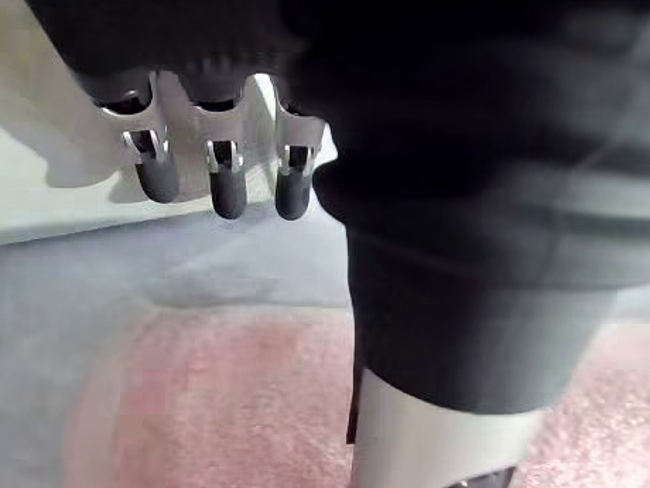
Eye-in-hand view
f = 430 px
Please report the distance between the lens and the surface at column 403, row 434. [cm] 6.9
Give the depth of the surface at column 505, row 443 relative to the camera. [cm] 6.6
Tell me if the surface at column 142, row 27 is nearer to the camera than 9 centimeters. Yes.
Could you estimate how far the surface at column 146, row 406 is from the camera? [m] 0.167
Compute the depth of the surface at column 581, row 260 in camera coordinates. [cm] 5.2
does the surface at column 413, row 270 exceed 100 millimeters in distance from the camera No.
